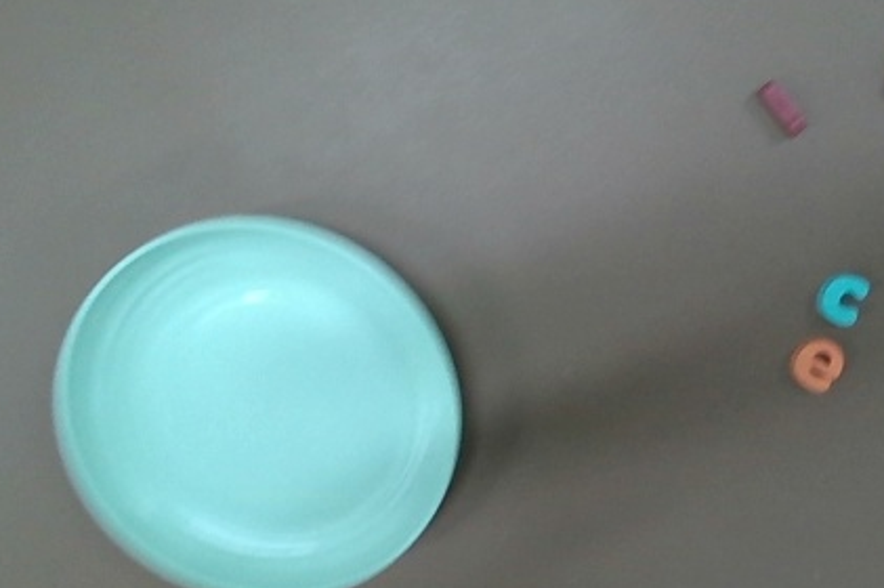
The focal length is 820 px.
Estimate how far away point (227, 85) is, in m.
0.386
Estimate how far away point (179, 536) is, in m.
0.422
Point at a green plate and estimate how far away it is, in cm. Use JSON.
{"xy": [259, 395], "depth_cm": 41.5}
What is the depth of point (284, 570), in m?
0.428
